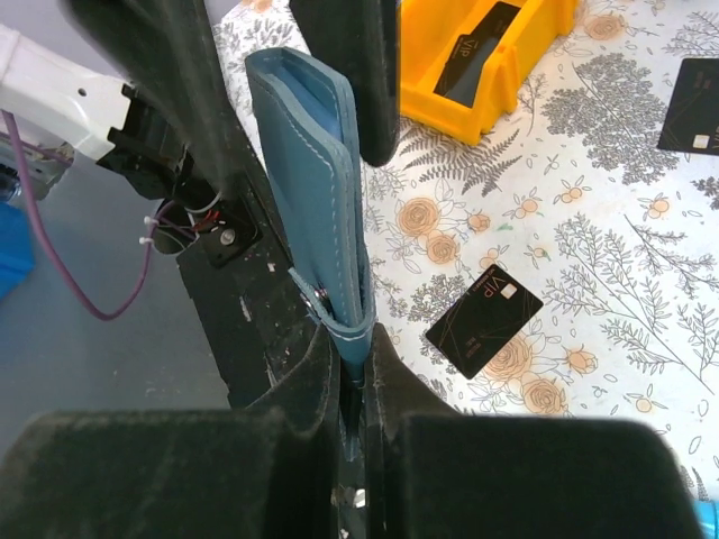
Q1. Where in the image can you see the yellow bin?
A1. (483, 112)

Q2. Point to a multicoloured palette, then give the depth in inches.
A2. I can't find the multicoloured palette in this picture.

